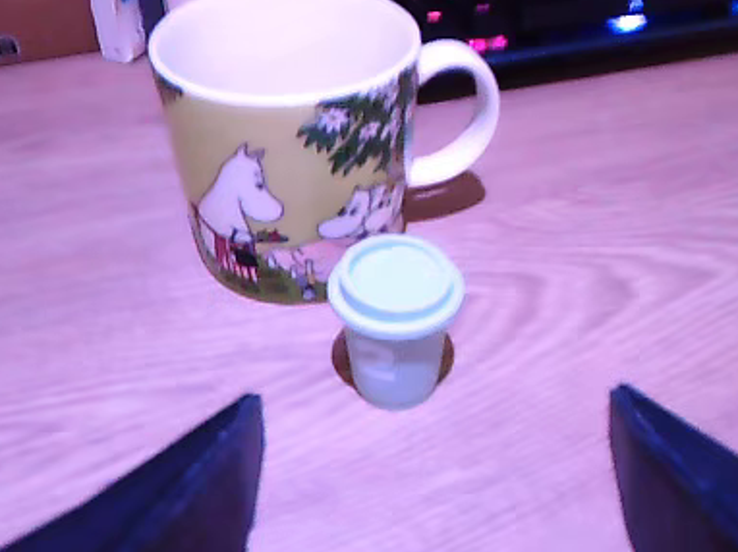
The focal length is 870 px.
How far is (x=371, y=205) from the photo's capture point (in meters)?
0.268

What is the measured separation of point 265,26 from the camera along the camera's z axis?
0.967 feet

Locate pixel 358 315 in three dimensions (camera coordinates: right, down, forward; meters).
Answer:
(-0.003, 0.010, 0.228)

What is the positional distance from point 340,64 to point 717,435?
169 mm

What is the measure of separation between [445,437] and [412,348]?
3.0 centimetres

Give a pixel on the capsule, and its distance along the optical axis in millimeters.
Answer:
(393, 321), 225 millimeters

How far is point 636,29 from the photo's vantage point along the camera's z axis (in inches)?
15.51

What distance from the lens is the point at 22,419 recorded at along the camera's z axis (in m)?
0.251

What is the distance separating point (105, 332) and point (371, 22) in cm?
13.2

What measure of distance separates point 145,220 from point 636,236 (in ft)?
0.587

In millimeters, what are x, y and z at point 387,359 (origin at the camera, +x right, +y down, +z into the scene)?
(5, 22, 235)

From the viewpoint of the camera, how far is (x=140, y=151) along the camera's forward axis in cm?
35.9

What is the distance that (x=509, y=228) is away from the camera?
316mm

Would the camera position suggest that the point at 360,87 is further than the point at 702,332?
No

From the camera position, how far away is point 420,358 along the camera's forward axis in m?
0.237

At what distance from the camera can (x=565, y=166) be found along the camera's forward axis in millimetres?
347

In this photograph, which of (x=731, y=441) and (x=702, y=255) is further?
(x=702, y=255)

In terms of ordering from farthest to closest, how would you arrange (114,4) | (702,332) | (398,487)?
1. (114,4)
2. (702,332)
3. (398,487)

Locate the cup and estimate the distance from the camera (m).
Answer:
(286,130), 0.237 m
